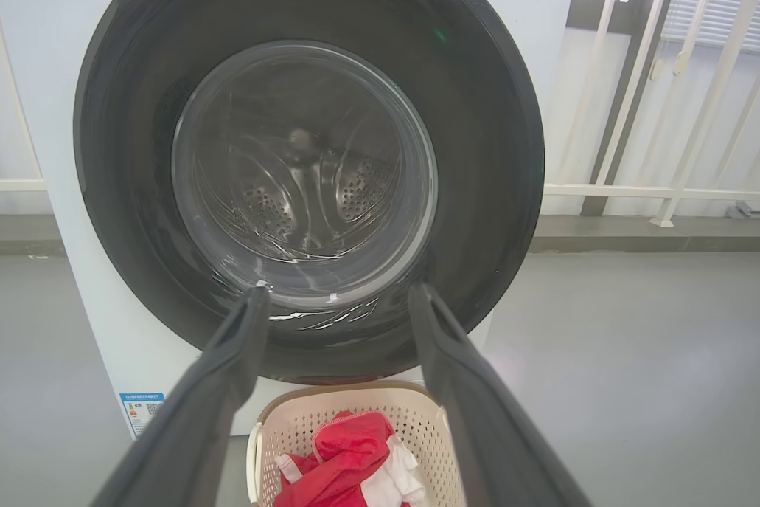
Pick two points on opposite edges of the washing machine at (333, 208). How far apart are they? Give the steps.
Physical size ~ 51.8 cm
Endpoints: (54, 208), (537, 208)
Apparent size = 537 - 54 = 483 px
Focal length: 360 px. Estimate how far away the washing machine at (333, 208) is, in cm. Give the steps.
Depth = focal length * physical size / apparent size = 360 * 51.8 / 483 = 38.6 cm
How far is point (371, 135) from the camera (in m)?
0.413
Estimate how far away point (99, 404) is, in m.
0.670
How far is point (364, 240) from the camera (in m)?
0.473
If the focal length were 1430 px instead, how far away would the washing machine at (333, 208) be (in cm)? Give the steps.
Depth = focal length * physical size / apparent size = 1430 * 51.8 / 483 = 153.4 cm
